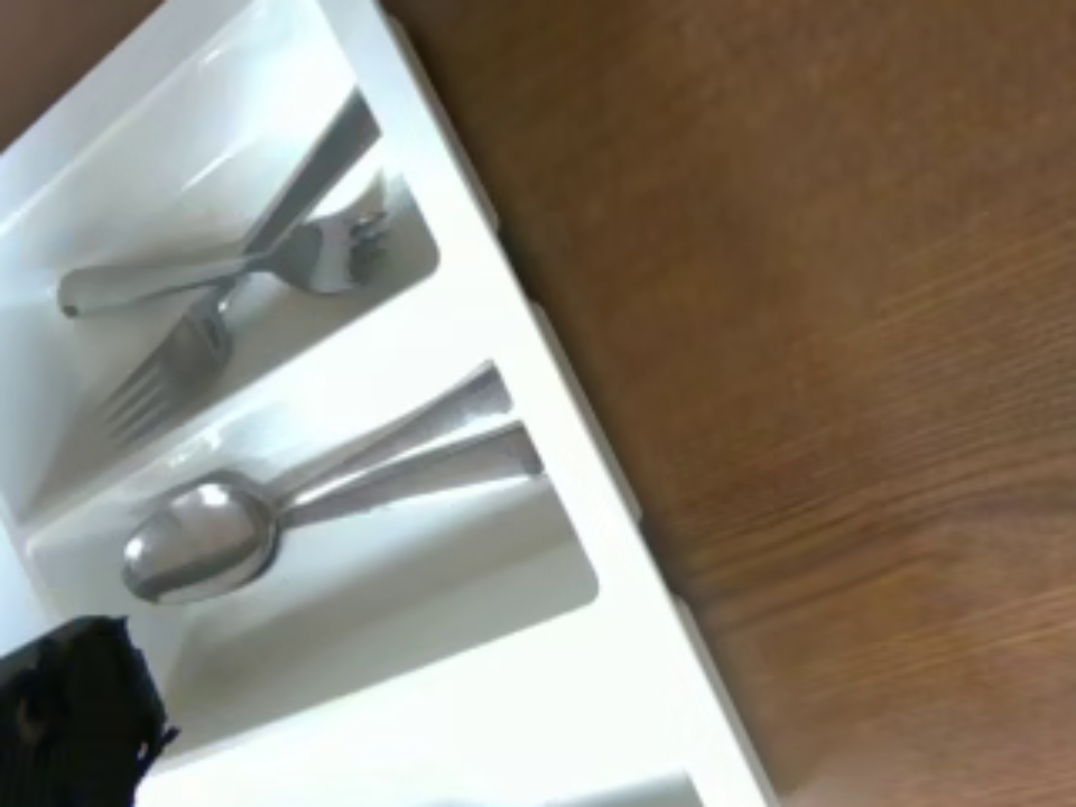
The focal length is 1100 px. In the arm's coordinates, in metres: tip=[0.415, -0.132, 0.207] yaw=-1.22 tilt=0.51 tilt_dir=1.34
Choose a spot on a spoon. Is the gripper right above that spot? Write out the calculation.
Spoon: pixel (200, 549)
Where the gripper would land: (1006, 291)
Offset right in the picture ≈ -0.279 m
Offset up in the picture ≈ -0.116 m
Picture right, in the arm's axes = (cos(yaw), sin(yaw)) = (cos(-1.22), sin(-1.22)) = (0.344, -0.939)
Picture up, in the arm's axes = (-sin(yaw), cos(yaw)) = (0.939, 0.344)
Move = offset right · picture right + offset up · picture up = -0.279 · (0.344, -0.939) + (-0.116) · (0.939, 0.344) = (-0.205, 0.222) m
New position = tip + move = (0.415, -0.132) + (-0.205, 0.222) = (0.210, 0.090) m
Distance to move = √((-0.205)² + 0.222²) = 0.302 m
Lined up (within 0.02 m)? 0.302 ≥ 0.02, so no
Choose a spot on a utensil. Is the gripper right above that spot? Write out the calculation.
Utensil: pixel (183, 364)
Where the gripper would land: (1006, 291)
Offset right in the picture ≈ -0.299 m
Offset up in the picture ≈ -0.051 m
Picture right, in the arm's axes = (cos(yaw), sin(yaw)) = (cos(-1.22), sin(-1.22)) = (0.344, -0.939)
Picture up, in the arm's axes = (-sin(yaw), cos(yaw)) = (0.939, 0.344)
Move = offset right · picture right + offset up · picture up = -0.299 · (0.344, -0.939) + (-0.051) · (0.939, 0.344) = (-0.151, 0.263) m
New position = tip + move = (0.415, -0.132) + (-0.151, 0.263) = (0.264, 0.131) m
Distance to move = √((-0.151)² + 0.263²) = 0.303 m
Lined up (within 0.02 m)? 0.303 ≥ 0.02, so no
